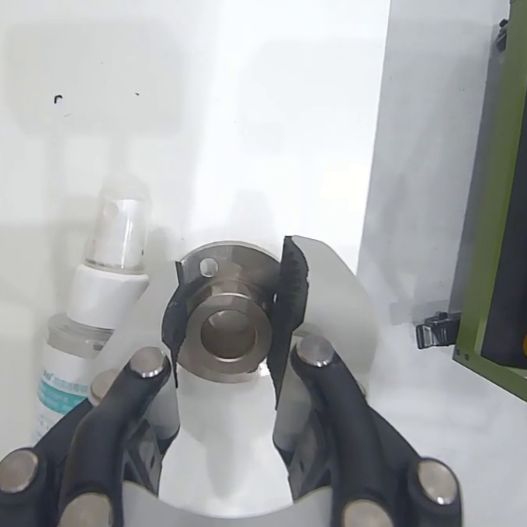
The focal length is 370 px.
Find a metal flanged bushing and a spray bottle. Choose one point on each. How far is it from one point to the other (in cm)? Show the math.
Metal flanged bushing: pixel (230, 277), depth ≈ 12.0 cm
Spray bottle: pixel (110, 280), depth ≈ 14.5 cm
Offset across the image ≈ 4.7 cm
Depth offset = 14.5 - 12.0 = 2.5 cm
Straight-line distance = sqrt(offset across the image^2 + depth offset^2) = sqrt(4.7^2 + 2.5^2) = 5.3 cm
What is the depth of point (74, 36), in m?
0.148
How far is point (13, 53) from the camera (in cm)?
15.0
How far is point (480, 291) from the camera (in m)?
0.617
